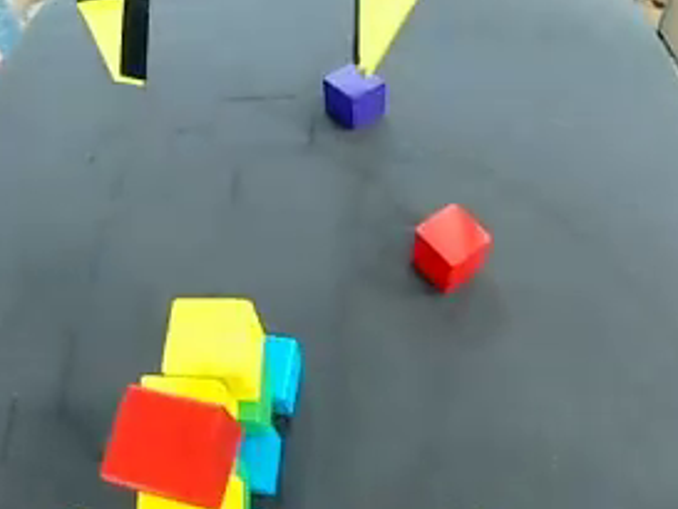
Q: What's the distance to the yellow cube at x=214, y=333 from the camera position?
A. 27.9 cm B. 19.0 cm
A: B.
Q: How far should the jaws open to grab the yellow cube at x=214, y=333?
A. 0.9 cm B. 3.5 cm C. 6.8 cm D. 1.8 cm
A: B.
Q: need distance the yellow cube at x=214, y=333 to the red cube at x=450, y=242
A. 7.5 cm B. 26.6 cm C. 50.0 cm D. 14.1 cm
A: D.
Q: I'd like the distance from the camera to the small purple cube at x=351, y=98.
A. 31.2 cm B. 18.0 cm
A: A.
